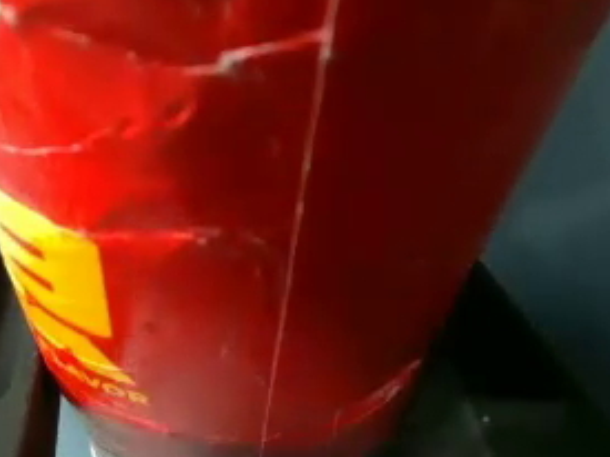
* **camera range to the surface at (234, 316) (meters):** 0.065
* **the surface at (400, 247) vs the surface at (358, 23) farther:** surface at (400, 247)
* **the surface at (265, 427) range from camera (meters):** 0.084
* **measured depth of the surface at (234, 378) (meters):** 0.074
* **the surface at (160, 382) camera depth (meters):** 0.075
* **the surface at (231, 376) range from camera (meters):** 0.073
